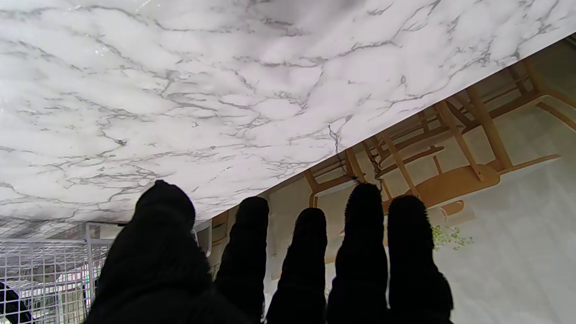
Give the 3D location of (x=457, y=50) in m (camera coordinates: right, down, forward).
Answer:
(0.161, -0.105, 0.260)

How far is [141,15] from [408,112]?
1.039ft

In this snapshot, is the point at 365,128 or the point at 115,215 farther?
the point at 115,215

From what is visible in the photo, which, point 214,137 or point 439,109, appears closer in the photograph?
point 214,137

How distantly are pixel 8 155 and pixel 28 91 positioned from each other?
0.281 ft

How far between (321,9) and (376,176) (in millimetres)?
528

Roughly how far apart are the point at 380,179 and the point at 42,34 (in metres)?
0.617

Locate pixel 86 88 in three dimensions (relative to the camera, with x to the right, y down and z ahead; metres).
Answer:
(-0.129, -0.047, 0.177)

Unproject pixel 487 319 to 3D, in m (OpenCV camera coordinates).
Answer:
(0.335, 0.263, 0.438)

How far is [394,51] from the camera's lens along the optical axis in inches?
9.16

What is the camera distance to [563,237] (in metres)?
0.421

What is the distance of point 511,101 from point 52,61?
0.706 meters

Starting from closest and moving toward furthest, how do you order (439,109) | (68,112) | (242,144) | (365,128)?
(68,112)
(242,144)
(365,128)
(439,109)

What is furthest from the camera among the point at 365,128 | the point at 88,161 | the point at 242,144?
the point at 365,128

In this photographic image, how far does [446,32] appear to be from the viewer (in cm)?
23.0

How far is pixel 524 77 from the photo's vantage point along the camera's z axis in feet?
1.825

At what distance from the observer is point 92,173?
273 mm

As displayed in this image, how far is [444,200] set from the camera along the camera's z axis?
54.0 centimetres

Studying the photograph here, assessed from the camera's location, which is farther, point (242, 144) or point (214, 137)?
point (242, 144)

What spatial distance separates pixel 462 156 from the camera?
1.818 feet

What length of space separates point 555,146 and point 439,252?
0.273 meters

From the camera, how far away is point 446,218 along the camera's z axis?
52.6cm

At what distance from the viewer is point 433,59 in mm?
263
